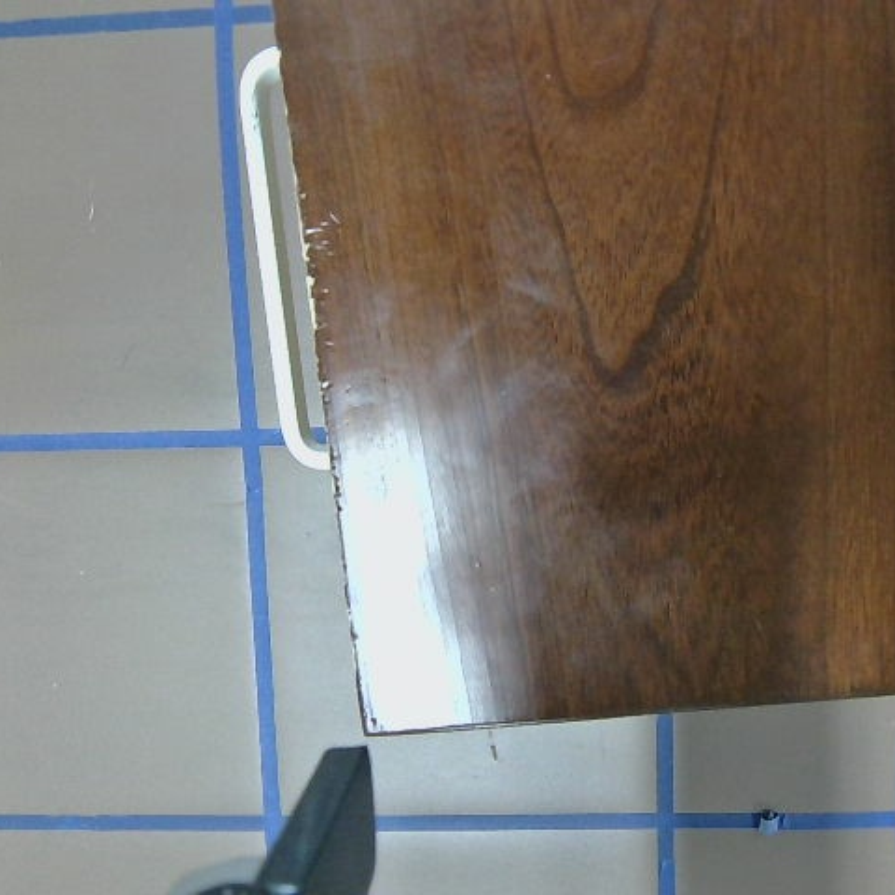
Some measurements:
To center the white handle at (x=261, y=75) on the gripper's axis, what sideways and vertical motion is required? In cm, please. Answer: It's 13 centimeters to the left and 18 centimeters up.
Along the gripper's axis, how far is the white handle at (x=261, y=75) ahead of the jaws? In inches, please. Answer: The white handle at (x=261, y=75) is 8 inches ahead.
